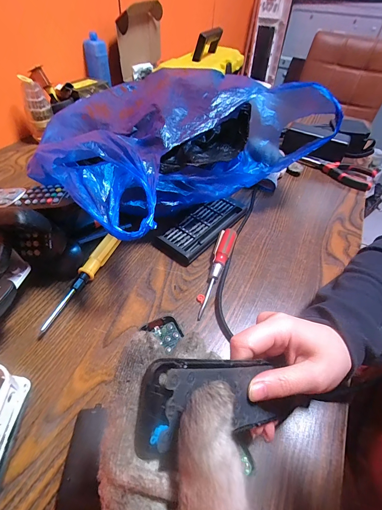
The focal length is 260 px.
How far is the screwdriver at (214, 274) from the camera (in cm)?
34.5
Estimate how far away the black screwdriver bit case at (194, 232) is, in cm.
40.1
